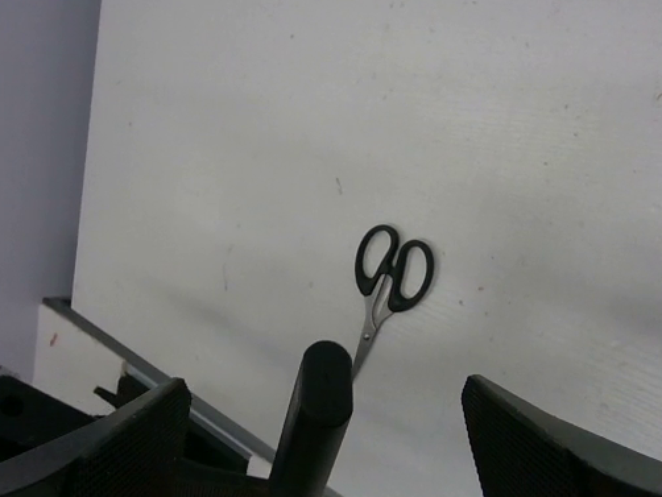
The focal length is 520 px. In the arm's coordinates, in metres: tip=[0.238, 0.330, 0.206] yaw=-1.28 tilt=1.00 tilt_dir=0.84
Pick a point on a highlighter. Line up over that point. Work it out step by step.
Highlighter: pixel (310, 437)
Spot straight below the gripper: (538, 323)
Gap right in the picture ≈ 0.016 m (as if seen from straight overhead; perspective puts the point's pixel left of the landing spot)
Gap up in the picture ≈ -0.008 m
Picture right, in the arm's axes = (cos(yaw), sin(yaw)) = (cos(-1.28), sin(-1.28)) = (0.287, -0.958)
Picture up, in the arm's axes = (-sin(yaw), cos(yaw)) = (0.958, 0.287)
Move = gap right × picture right + gap up × picture up = 0.016 × (0.287, -0.958) + (-0.008) × (0.958, 0.287) = (-0.003, -0.018) m
Goal = tip + move = (0.238, 0.330) + (-0.003, -0.018) = (0.235, 0.312) m
Distance to move = √((-0.003)² + (-0.018)²) = 0.018 m
Lined up before the move (within 0.02 m)? 0.018 < 0.02, so yes
